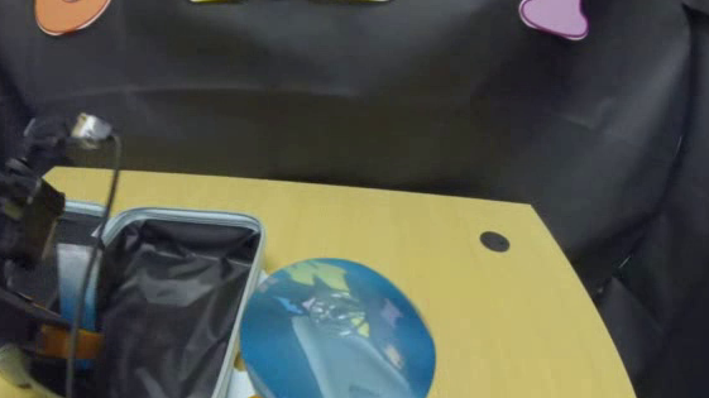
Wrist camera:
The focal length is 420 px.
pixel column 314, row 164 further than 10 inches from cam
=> Yes.
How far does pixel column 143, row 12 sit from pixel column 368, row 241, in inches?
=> It comes to 24.8 inches.
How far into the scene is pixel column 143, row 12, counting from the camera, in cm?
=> Its depth is about 62.9 centimetres.
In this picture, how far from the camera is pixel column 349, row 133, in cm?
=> Maybe 75.9 centimetres.
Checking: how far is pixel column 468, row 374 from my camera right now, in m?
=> 0.437 metres from the camera.
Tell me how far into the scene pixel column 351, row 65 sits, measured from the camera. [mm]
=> That's 687 millimetres.
